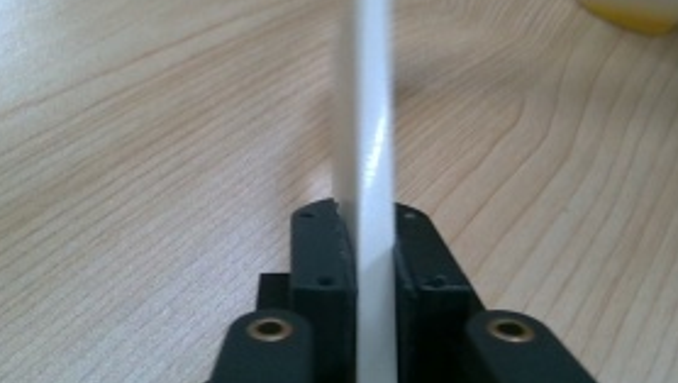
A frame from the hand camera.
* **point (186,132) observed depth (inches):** 5.5
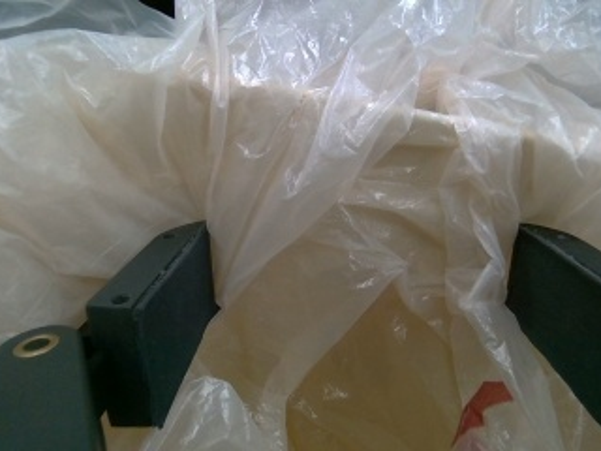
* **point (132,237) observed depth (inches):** 3.8
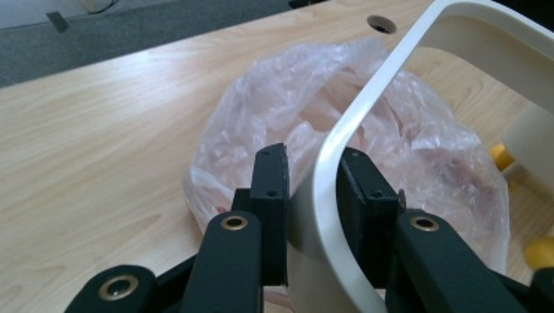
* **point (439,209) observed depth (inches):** 11.1
